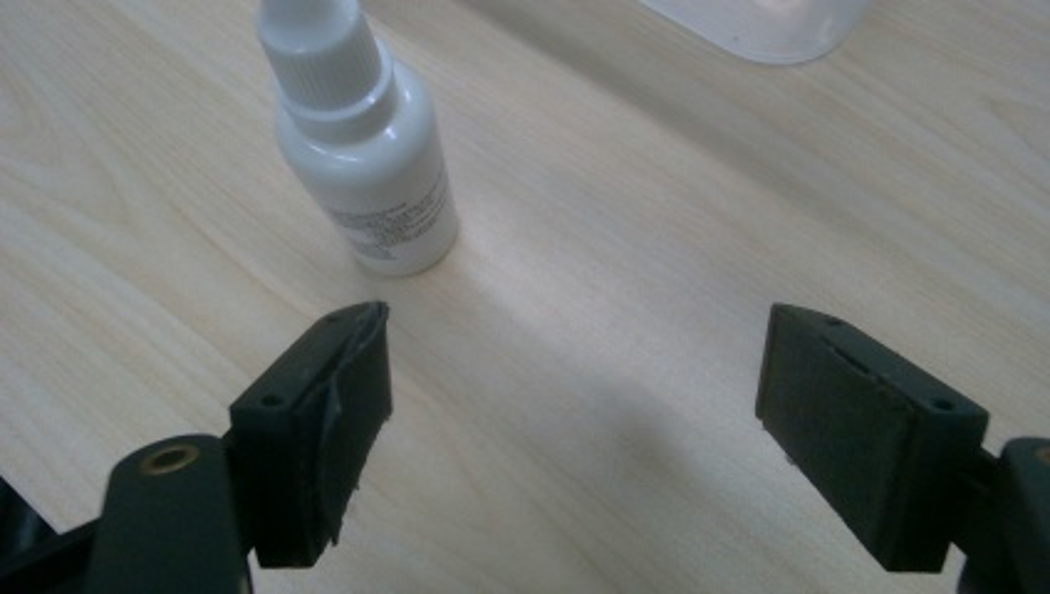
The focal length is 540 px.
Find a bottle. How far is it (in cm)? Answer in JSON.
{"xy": [362, 149], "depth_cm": 9.2}
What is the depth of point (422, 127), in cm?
9.7
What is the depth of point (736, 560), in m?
0.124
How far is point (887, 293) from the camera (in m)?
0.144
